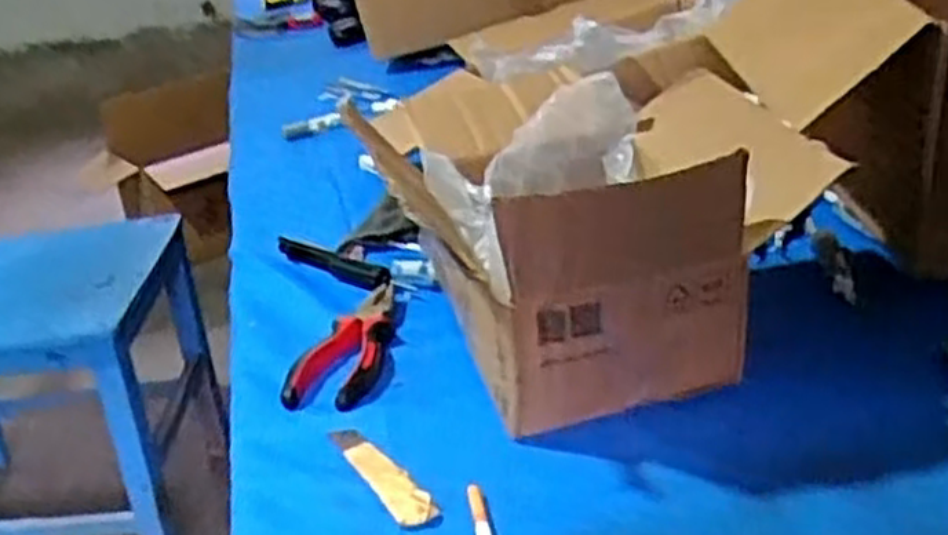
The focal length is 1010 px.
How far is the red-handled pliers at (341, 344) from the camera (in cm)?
72.3
